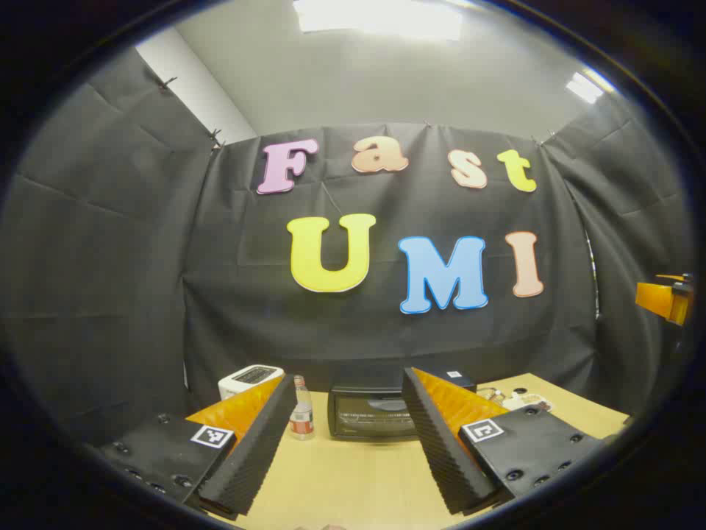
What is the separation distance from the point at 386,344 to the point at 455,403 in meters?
0.77

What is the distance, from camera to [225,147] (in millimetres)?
1062

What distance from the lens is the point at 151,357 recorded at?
21.99 inches

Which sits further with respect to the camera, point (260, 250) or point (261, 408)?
point (260, 250)

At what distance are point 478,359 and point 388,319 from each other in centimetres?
43.1

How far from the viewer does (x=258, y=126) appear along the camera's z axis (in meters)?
2.09

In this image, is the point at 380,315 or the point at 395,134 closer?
the point at 380,315

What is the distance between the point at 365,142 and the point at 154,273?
114.0cm

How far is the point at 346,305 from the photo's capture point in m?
0.85

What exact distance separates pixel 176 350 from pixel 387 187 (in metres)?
1.17

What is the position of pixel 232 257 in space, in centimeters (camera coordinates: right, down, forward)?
(-50.7, -3.9, 90.2)

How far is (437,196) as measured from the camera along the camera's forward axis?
929 mm

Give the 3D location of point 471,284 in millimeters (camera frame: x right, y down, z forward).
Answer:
(470, 84, 842)

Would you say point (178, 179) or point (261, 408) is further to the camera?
point (178, 179)

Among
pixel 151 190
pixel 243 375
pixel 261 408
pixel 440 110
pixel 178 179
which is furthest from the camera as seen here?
pixel 440 110

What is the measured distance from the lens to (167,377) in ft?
1.95

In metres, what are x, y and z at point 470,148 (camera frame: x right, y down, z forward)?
(0.621, -0.692, 0.979)

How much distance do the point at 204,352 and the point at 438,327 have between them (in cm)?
99.1

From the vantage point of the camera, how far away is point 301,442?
1.467 ft

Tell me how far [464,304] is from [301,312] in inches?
24.72

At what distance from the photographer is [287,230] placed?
93.1 cm

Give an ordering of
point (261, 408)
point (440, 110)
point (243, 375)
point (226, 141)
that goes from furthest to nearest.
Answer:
point (440, 110) > point (226, 141) > point (243, 375) > point (261, 408)

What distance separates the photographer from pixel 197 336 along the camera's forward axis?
2.701 feet
